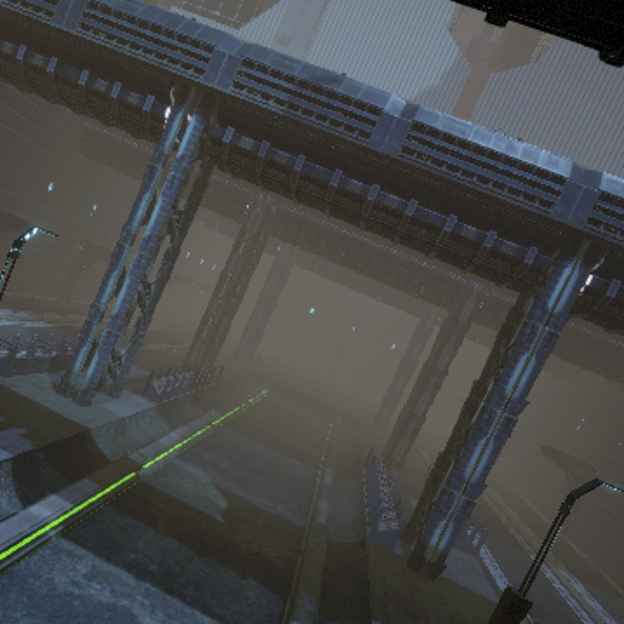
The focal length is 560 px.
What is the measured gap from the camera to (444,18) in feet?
146

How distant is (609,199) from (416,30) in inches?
1260

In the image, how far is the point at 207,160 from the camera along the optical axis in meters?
22.1

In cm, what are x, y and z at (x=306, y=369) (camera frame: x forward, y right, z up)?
(7206, -90, -758)

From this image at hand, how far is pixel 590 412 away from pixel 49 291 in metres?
41.0

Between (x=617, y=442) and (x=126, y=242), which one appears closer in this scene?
(x=126, y=242)

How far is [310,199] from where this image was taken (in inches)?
800

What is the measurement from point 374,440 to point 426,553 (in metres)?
22.6

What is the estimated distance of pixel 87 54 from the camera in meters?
19.7

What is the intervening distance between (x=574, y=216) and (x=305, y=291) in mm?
60961

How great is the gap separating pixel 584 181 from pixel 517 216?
87.7 inches

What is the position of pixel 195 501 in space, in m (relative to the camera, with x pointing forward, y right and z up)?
(18.61, -4.08, -6.61)

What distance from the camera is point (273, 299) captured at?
162 ft

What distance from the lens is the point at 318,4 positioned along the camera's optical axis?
4534 cm

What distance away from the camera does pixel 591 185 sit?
18.3m

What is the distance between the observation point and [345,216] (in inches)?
812

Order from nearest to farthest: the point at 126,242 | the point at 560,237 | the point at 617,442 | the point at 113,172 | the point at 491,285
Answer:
the point at 560,237 → the point at 126,242 → the point at 491,285 → the point at 617,442 → the point at 113,172

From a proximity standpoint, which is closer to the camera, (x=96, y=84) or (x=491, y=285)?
(x=96, y=84)

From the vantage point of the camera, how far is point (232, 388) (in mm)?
39208

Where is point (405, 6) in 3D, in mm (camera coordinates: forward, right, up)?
(44869, 6818, 22945)

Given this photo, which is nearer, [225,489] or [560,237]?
[560,237]

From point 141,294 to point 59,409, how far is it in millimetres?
5086

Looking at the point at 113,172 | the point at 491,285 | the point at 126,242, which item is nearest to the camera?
the point at 126,242
